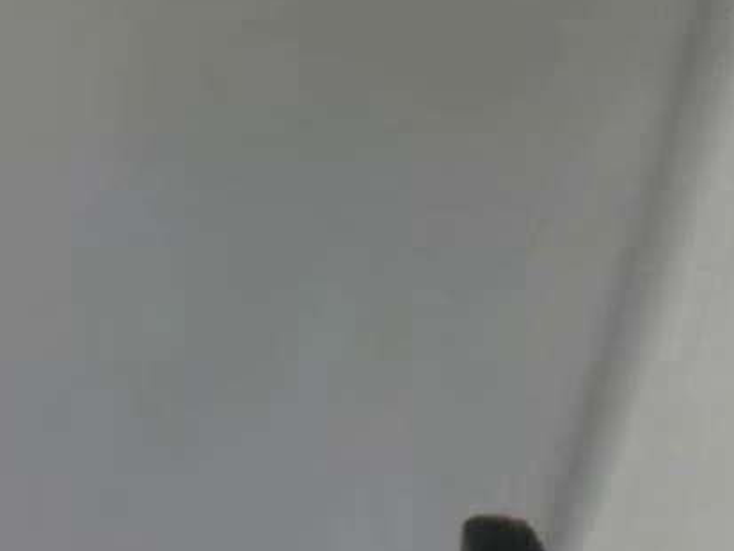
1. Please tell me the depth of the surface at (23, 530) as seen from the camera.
34.2 cm
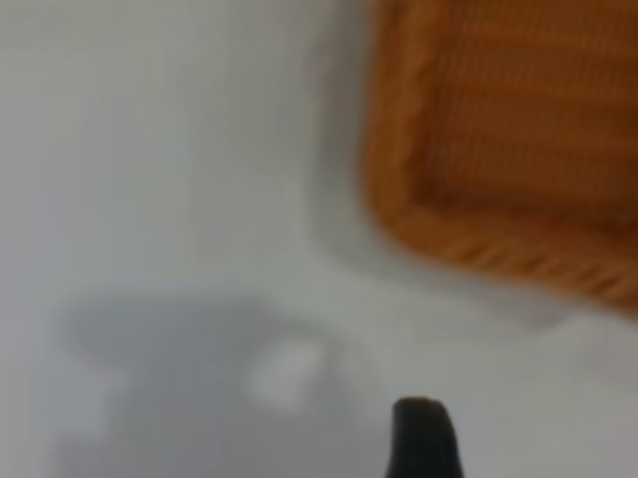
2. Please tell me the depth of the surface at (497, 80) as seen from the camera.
42.5 cm
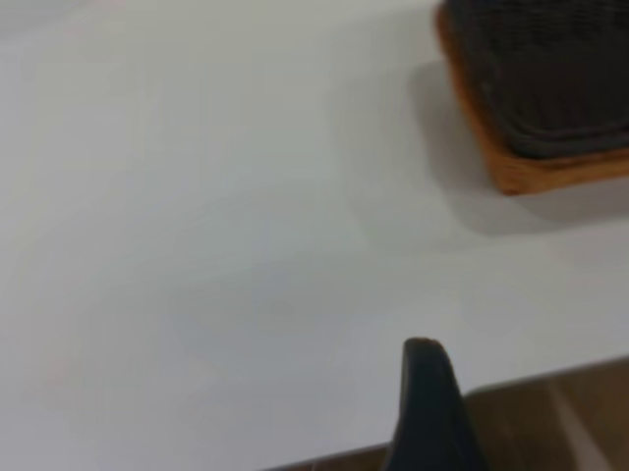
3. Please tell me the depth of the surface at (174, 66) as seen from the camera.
60.9 cm
